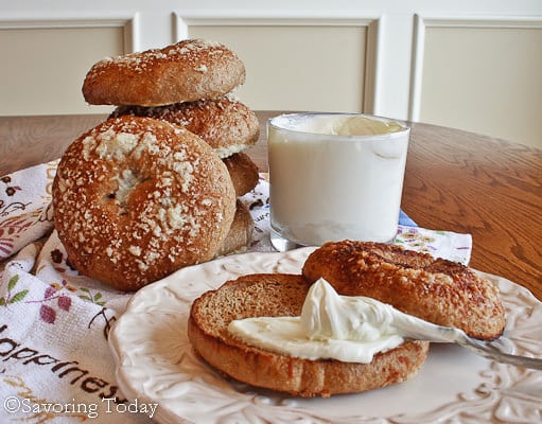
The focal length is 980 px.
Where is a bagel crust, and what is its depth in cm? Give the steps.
Pixel: (279, 365)
Edges: (192, 312), (413, 375)
Size in the image = √((413 − 192)² + (375 − 312)²) = 230 px
Physical size ≈ 10.2 cm
Distance = focal length × physical size ÷ size in the image = 980 × 10.2 ÷ 230 = 43.5 cm
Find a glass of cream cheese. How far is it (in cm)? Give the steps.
Pixel: (334, 177)
Edges: (271, 209), (407, 141)
Size in the image = √((407 − 271)² + (209 − 141)²) = 152 px
Physical size ≈ 9.7 cm
Distance = focal length × physical size ÷ size in the image = 980 × 9.7 ÷ 152 = 62.5 cm
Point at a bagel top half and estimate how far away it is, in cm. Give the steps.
Pixel: (411, 285)
Edges: (311, 253), (504, 313)
Size in the image = √((504 − 311)² + (313 − 253)²) = 202 px
Physical size ≈ 9.5 cm
Distance = focal length × physical size ÷ size in the image = 980 × 9.5 ÷ 202 = 46.1 cm
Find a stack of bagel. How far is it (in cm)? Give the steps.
Pixel: (159, 166)
Edges: (112, 285), (208, 41)
Size in the image = √((208 − 112)² + (285 − 41)²) = 262 px
Physical size ≈ 15.3 cm
Distance = focal length × physical size ÷ size in the image = 980 × 15.3 ÷ 262 = 57.2 cm
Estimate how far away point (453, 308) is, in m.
0.45
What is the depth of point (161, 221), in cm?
56.0
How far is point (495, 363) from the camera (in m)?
0.45
